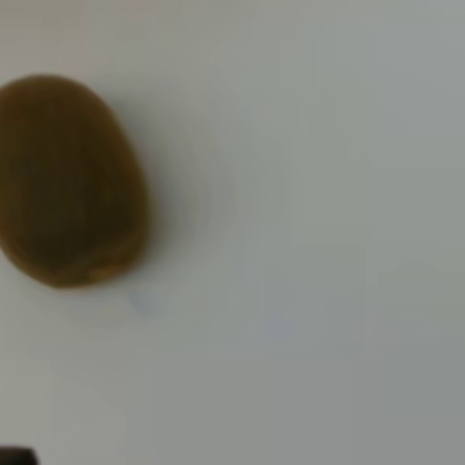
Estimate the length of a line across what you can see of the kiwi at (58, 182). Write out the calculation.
True size ≈ 7.6 cm
Opposite edges: (8, 82), (107, 281)
Size in the image = √((107 - 8)² + (281 - 82)²) = 222 px
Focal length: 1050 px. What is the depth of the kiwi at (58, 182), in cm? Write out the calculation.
Distance from the camera = focal length × true size / size in the image = 1050 × 7.6 / 222 = 35.9 cm
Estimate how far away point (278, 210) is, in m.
0.385
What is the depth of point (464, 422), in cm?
35.3
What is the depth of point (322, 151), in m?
0.395
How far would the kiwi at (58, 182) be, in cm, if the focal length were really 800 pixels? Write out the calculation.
Distance from the camera = focal length × true size / size in the image = 800 × 7.6 / 222 = 27.4 cm
